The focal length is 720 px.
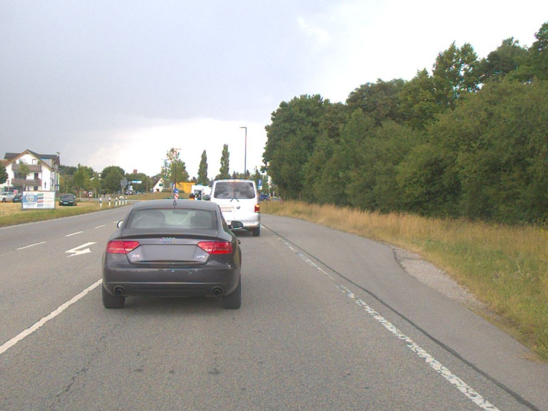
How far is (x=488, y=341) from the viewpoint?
25.5ft

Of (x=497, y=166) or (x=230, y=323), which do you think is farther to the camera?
(x=497, y=166)

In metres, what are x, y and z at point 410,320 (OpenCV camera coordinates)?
(1.68, 1.35, 8.89)

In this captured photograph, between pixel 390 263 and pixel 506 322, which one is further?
pixel 390 263

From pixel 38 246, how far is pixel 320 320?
44.8 feet

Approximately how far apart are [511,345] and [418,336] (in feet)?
3.12

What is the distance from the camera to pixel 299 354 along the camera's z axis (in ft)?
22.8

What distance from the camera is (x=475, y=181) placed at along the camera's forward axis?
34.9m

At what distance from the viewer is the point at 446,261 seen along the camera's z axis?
17432mm

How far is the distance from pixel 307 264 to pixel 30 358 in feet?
31.8

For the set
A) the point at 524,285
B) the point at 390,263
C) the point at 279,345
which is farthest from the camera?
the point at 390,263

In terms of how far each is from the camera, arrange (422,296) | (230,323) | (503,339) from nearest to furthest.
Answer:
(503,339) < (230,323) < (422,296)

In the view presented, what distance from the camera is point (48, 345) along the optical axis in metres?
7.06

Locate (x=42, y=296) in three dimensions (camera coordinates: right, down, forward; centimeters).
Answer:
(-344, 129, 1051)

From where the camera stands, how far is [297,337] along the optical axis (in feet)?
25.4

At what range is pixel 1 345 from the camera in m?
7.12

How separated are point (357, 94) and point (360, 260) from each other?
192ft

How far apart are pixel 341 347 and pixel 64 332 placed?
10.0ft

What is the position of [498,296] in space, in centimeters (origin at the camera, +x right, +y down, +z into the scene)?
(345, 133, 1117)

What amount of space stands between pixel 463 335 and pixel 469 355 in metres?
1.09

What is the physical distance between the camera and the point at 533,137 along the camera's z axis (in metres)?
26.6

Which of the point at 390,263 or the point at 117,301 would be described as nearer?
the point at 117,301

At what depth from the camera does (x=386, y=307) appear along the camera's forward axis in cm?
997
